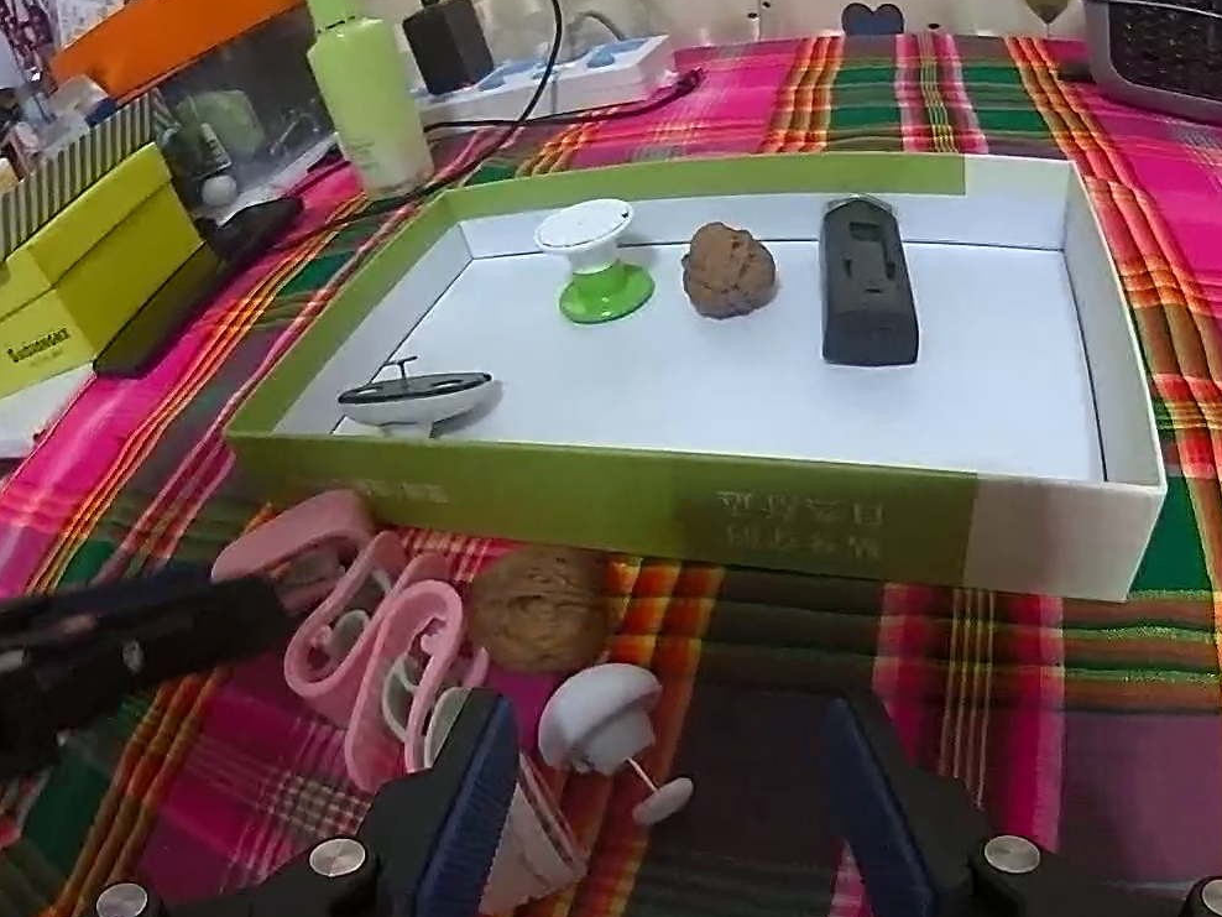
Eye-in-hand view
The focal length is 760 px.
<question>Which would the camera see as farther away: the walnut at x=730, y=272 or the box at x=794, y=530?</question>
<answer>The walnut.</answer>
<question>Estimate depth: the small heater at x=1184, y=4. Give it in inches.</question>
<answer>Around 9.7 inches.</answer>
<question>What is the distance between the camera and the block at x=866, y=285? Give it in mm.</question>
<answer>Around 198 millimeters.</answer>
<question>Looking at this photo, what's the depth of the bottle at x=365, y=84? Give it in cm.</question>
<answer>Around 35.3 centimeters.</answer>
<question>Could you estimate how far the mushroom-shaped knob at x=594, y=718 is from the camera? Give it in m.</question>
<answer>Around 0.130 meters.</answer>
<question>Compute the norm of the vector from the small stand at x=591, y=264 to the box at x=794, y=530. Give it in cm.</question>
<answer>Around 12.8 centimeters.</answer>
